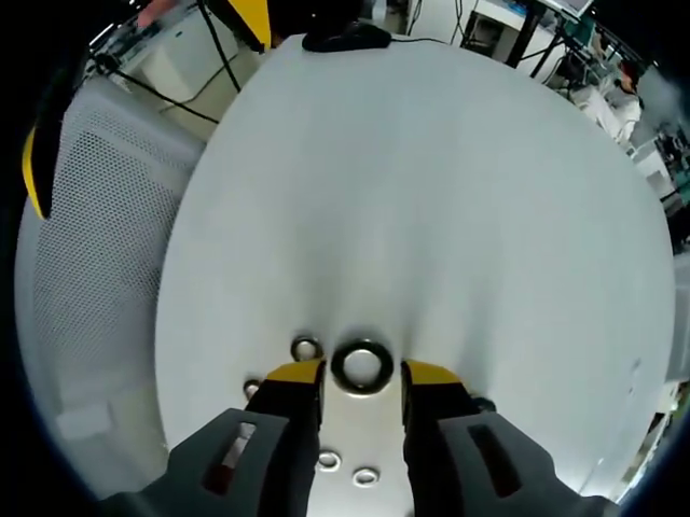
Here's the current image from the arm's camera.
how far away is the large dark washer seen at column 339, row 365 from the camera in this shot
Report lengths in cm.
Approximately 12cm.
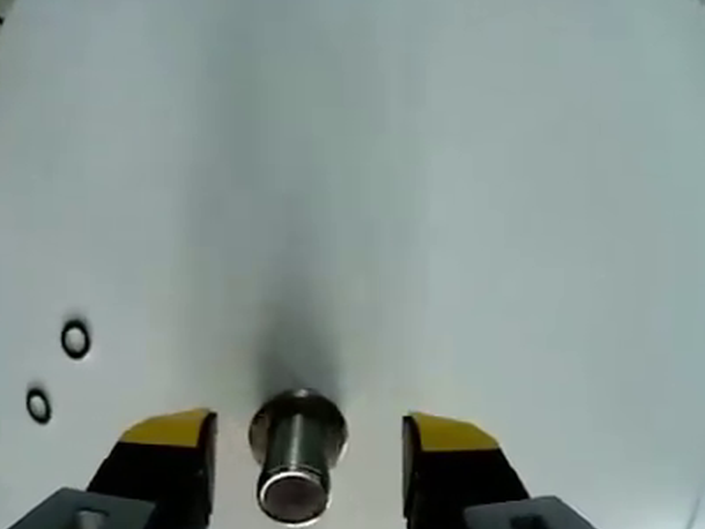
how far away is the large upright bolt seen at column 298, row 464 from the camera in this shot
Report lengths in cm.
Approximately 8cm.
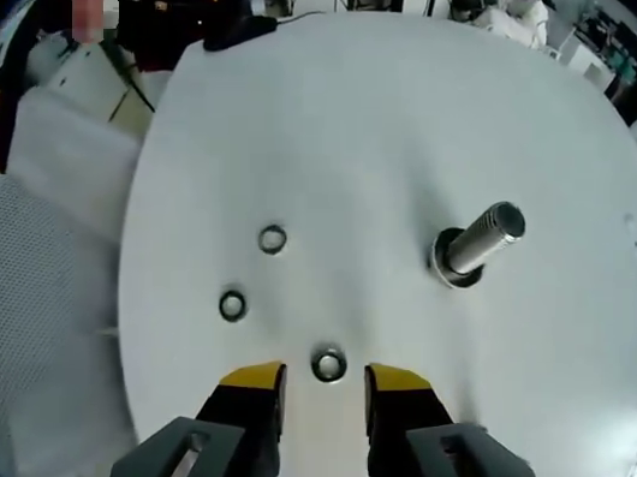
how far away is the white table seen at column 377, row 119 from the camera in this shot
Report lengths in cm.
Approximately 19cm.
